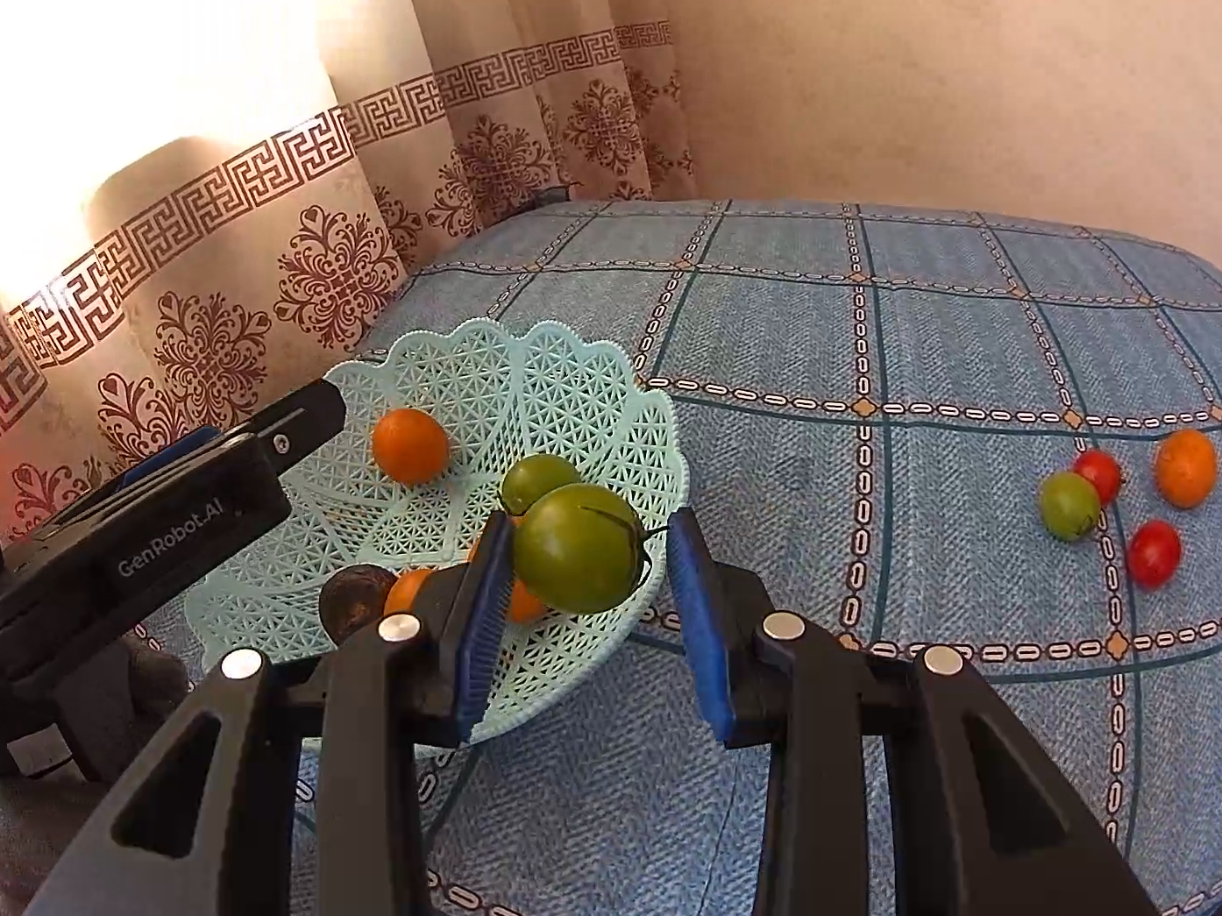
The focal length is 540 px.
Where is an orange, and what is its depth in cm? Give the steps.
Pixel: (408, 439)
Edges: (410, 408), (410, 485)
Apparent size = 485 − 408 = 77 px
Actual size ≈ 3.7 cm
Distance = focal length × actual size ÷ apparent size = 540 × 3.7 ÷ 77 = 25.9 cm
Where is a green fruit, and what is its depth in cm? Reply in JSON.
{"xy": [579, 546], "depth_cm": 10.6}
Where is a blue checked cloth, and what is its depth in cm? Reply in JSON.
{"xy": [876, 380], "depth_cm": 25.9}
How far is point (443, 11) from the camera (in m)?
0.472
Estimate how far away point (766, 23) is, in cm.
81.5
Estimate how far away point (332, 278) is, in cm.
41.2
